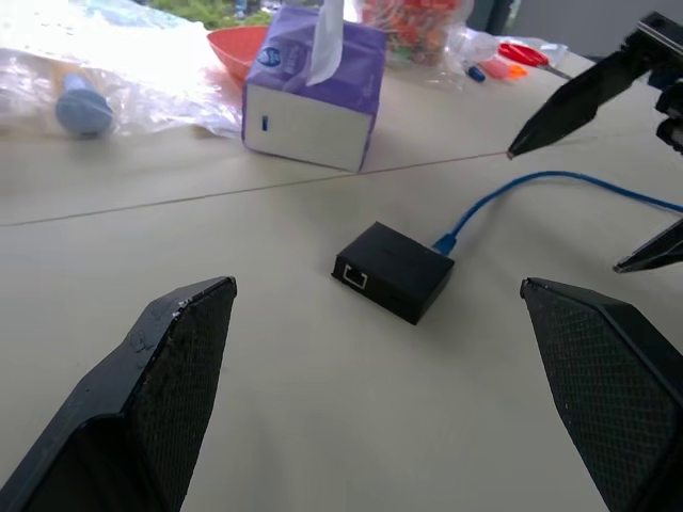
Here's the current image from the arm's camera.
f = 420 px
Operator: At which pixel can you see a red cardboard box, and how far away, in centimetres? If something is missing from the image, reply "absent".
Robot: absent
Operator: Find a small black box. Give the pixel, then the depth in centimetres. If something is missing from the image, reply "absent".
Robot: column 394, row 271, 23.0 centimetres
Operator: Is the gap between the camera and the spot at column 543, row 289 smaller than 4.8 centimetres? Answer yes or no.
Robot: no
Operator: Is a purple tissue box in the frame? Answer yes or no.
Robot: yes
